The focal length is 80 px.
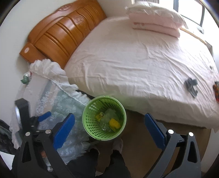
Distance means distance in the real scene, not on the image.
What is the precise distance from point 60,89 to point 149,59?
0.641 m

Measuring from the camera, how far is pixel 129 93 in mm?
511

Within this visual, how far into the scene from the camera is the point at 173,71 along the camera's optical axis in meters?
0.500

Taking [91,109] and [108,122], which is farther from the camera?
[108,122]

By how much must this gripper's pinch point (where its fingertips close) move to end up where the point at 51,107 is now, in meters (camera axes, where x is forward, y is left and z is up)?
(0.192, 0.268, -0.043)

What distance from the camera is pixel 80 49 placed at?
82.9cm

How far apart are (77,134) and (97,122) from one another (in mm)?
190

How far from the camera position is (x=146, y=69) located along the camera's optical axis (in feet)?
1.826

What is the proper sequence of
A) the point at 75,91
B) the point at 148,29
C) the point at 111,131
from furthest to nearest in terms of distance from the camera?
1. the point at 148,29
2. the point at 111,131
3. the point at 75,91

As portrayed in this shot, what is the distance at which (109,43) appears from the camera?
771 millimetres

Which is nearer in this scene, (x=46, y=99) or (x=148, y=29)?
(x=46, y=99)

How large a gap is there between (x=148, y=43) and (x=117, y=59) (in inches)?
15.03

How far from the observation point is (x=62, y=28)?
61.1 centimetres

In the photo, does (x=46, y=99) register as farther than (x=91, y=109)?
No

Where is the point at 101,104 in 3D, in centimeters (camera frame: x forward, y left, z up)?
(59.5, 5.6, -10.0)

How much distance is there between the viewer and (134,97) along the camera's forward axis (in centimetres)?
49.9

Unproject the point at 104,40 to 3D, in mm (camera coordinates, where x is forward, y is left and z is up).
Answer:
(804, 55, 532)

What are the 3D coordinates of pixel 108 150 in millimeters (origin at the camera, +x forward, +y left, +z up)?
(821, 8, -719)

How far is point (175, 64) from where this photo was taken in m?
0.512

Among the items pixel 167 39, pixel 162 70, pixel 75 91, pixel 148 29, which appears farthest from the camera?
pixel 148 29

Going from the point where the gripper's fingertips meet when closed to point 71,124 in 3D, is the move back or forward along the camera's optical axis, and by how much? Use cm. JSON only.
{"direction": "back", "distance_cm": 2.9}

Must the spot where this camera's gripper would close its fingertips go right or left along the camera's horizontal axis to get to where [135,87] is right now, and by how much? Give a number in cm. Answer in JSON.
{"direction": "right", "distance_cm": 16.5}

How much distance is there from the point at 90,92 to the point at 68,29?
76.4 centimetres

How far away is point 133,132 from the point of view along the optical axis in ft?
2.767

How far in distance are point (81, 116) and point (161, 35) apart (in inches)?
44.37

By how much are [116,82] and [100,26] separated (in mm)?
1023

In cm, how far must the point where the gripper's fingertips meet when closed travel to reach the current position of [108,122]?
53.4
